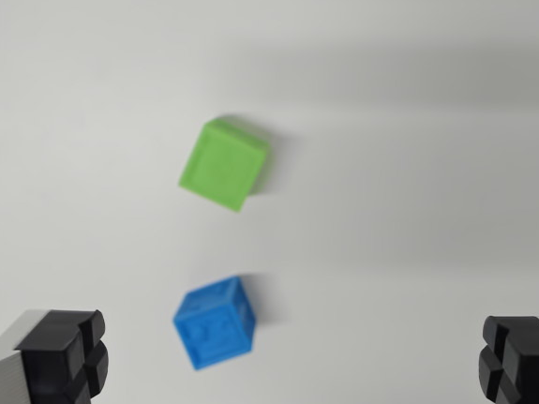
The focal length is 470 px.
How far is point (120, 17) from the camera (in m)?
0.40
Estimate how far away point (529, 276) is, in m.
0.46
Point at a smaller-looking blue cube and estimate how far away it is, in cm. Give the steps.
Position in the image: (215, 322)
Edges: (179, 336), (252, 310)
Apparent size = sqrt((252 - 179)**2 + (336 - 310)**2) = 77 px
Physical size ~ 7.3 cm
Distance = focal length * physical size / apparent size = 470 * 7.3 / 77 = 44.6 cm
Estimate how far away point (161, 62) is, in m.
0.40
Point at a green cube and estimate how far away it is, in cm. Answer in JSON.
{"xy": [224, 164], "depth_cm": 37.5}
